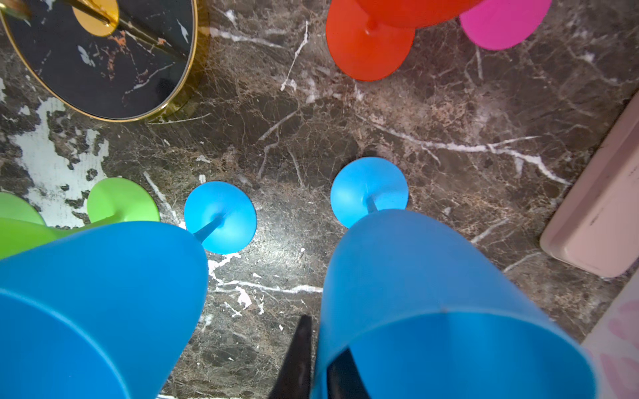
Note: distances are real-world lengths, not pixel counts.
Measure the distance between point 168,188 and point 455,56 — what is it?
291mm

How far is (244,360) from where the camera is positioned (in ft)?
0.928

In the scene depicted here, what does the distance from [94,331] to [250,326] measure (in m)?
0.225

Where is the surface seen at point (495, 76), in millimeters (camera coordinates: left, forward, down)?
(-156, 197, -102)

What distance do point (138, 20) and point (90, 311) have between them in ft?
0.663

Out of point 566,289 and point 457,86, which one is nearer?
point 457,86

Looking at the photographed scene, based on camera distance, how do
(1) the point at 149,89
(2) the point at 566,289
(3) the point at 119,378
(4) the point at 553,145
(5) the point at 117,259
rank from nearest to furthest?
(3) the point at 119,378 → (5) the point at 117,259 → (1) the point at 149,89 → (4) the point at 553,145 → (2) the point at 566,289

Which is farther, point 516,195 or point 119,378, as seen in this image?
point 516,195

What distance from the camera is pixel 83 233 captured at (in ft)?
0.327

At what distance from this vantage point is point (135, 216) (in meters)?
0.232

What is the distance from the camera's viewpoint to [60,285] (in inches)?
2.85

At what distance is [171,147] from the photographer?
0.708 ft

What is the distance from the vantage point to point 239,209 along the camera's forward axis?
0.228 metres

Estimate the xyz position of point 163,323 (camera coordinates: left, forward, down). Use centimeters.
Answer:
(6.4, 9.3, 4.8)

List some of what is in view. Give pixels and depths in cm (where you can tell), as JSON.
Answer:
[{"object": "blue glass", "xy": [432, 276]}, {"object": "table", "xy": [449, 120], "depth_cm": 20.7}]

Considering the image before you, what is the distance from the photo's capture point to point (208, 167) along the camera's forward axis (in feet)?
0.723

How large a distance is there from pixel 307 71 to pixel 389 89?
7.5 centimetres

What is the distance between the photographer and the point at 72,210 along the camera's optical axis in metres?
0.234
